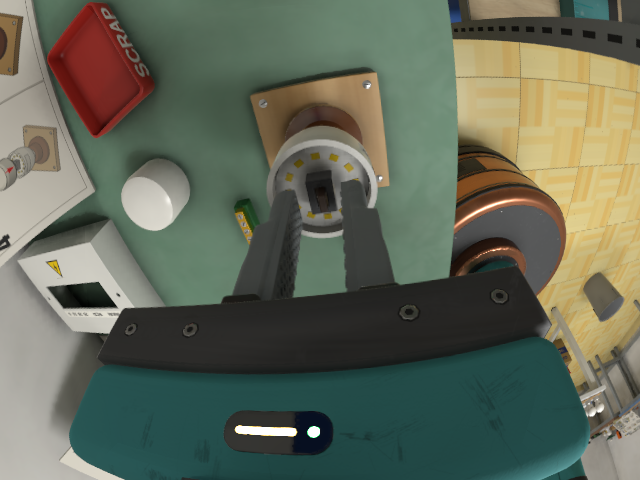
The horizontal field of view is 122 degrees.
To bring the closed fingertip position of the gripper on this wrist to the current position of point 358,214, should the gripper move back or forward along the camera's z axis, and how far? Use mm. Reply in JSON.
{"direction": "back", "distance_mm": 36}

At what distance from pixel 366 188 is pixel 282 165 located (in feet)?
0.158

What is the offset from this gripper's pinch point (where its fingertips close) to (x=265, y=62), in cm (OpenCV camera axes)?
(-4.4, -12.2, 5.5)

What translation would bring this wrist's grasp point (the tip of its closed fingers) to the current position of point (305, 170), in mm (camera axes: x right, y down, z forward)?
(-8, -18, 8)

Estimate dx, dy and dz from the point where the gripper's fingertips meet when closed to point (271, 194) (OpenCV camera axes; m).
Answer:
(-0.027, -0.006, 0.009)

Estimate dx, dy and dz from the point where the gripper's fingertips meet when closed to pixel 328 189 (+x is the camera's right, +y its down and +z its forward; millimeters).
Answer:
(4, -7, 1)

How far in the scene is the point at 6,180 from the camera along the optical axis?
0.175 metres

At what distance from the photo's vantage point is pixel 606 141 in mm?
930

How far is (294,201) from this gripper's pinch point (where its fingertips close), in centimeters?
1.6

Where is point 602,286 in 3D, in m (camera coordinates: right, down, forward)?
(1.875, 0.309, 1.343)

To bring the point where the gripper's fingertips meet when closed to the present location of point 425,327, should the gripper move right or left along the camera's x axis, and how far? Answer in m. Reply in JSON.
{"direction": "right", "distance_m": 0.020}

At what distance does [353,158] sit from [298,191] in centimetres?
3.6

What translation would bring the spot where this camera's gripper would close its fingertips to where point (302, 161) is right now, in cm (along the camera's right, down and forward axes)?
(-1.0, -2.3, 0.4)

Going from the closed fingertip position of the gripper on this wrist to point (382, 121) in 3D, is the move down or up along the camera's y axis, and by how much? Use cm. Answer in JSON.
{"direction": "up", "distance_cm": 7.5}

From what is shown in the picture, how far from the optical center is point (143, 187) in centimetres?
22.2

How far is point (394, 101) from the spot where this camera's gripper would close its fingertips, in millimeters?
133

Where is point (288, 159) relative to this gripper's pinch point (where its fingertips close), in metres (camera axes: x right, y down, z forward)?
(-0.017, -0.024, 0.004)

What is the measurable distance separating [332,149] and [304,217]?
45 millimetres

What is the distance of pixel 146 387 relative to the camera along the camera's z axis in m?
0.052

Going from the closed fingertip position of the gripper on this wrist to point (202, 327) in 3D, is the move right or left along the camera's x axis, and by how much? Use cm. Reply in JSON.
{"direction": "left", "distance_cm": 2.9}
